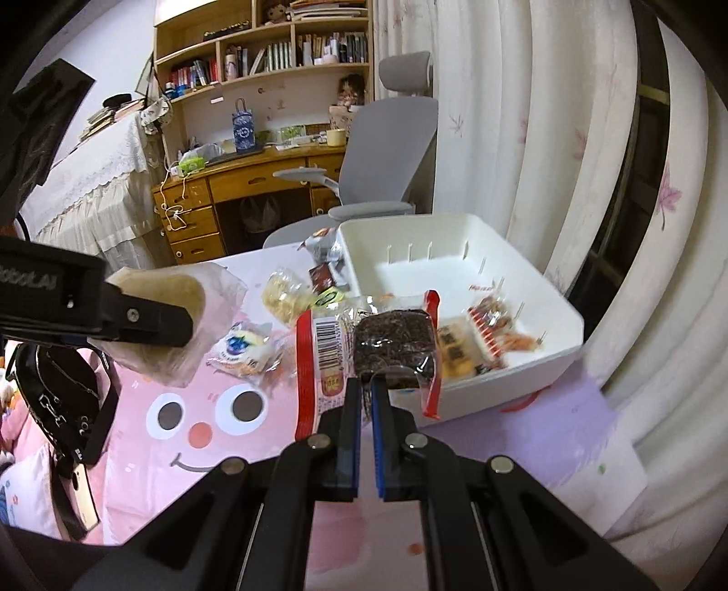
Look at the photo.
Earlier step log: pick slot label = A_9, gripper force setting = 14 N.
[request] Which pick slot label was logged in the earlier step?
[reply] A_9
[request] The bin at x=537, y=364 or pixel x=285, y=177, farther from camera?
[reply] pixel x=285, y=177
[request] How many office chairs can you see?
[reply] There is one office chair.
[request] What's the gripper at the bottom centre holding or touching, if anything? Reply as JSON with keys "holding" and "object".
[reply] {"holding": true, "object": "clear packet with red edges and a dark food item inside"}
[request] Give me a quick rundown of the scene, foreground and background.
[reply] A gripper is working over a table with a pink cartoon-face cover, where wrapped snacks lie beside a white bin that already has a few packets in it. Another gripper arm comes in from the left with a pale packet at its tip. Behind the table are a grey office chair, a wooden desk with bookshelves above it, and long pale curtains on the right.
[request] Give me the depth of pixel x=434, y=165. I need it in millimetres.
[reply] 735
